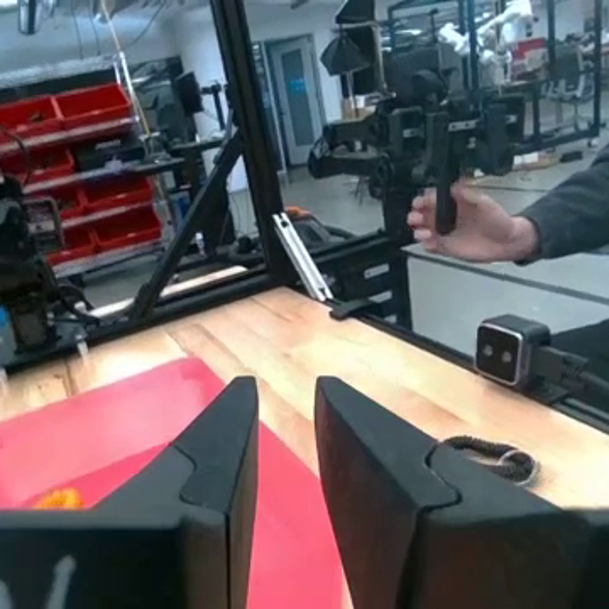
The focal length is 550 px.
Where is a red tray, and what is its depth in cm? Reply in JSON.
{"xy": [107, 104], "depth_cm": 386.6}
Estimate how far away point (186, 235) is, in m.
0.767
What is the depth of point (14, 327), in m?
0.725
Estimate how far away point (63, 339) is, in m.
0.758
